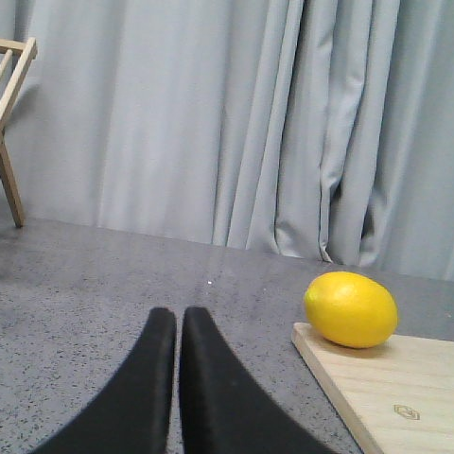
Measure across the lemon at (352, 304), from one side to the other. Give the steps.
True span ~ 6.3 cm
Opposite edges: (335, 344), (365, 277)
Span in the image = sqrt((365 - 335)**2 + (344 - 277)**2) = 73 px
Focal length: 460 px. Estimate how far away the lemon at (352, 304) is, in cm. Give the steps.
Distance from the camera = focal length * true span / span in the image = 460 * 6.3 / 73 = 39.7 cm
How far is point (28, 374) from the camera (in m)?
0.330
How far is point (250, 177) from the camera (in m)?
0.759
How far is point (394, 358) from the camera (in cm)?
41.1
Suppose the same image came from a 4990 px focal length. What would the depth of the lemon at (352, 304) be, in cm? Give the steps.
Distance from the camera = focal length * true span / span in the image = 4990 * 6.3 / 73 = 430.6 cm
